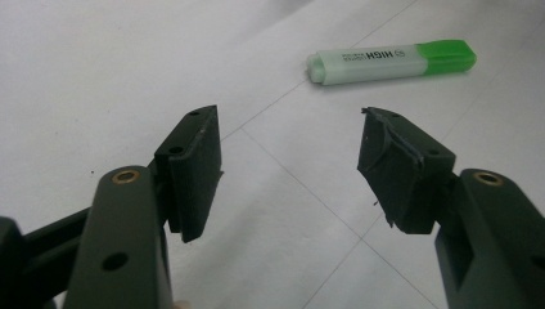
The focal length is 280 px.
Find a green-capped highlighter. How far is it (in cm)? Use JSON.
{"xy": [341, 66], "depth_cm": 18.3}
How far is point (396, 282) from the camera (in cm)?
13.0
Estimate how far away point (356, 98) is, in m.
0.188
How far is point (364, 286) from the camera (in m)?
0.129
